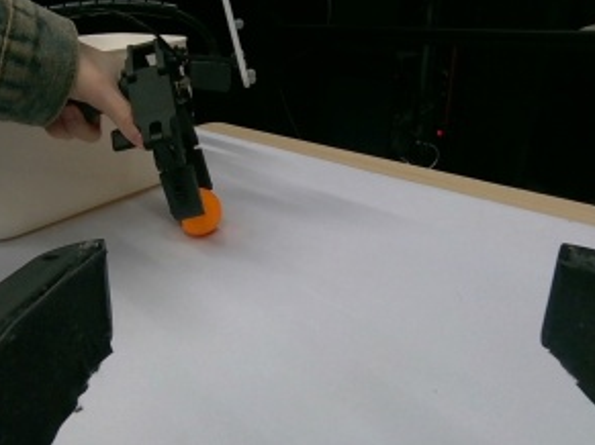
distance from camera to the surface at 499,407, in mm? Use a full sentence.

The estimated depth of the surface at 499,407 from the camera is 225 mm.

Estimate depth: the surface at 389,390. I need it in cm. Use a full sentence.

From the lens, the surface at 389,390 is about 23.5 cm away.

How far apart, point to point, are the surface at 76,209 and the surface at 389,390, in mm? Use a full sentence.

The surface at 76,209 and the surface at 389,390 are 338 mm apart.

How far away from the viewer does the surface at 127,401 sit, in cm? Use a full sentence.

The z-distance from the camera to the surface at 127,401 is 23.0 cm.

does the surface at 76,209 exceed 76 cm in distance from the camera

No

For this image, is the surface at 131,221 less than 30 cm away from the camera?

No

